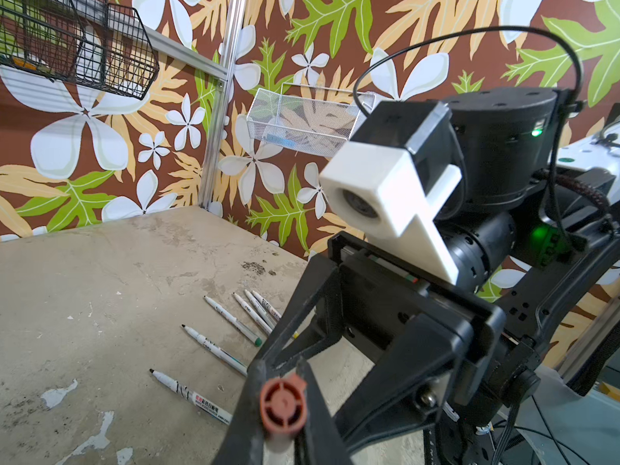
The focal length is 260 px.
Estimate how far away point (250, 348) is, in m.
0.396
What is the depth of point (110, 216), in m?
0.648
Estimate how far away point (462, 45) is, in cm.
52.9
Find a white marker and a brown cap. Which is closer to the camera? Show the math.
White marker: pixel (192, 396), depth: about 30.2 cm
Brown cap: pixel (282, 393), depth: about 6.6 cm
Compare the depths: 6.6 < 30.2
Answer: brown cap
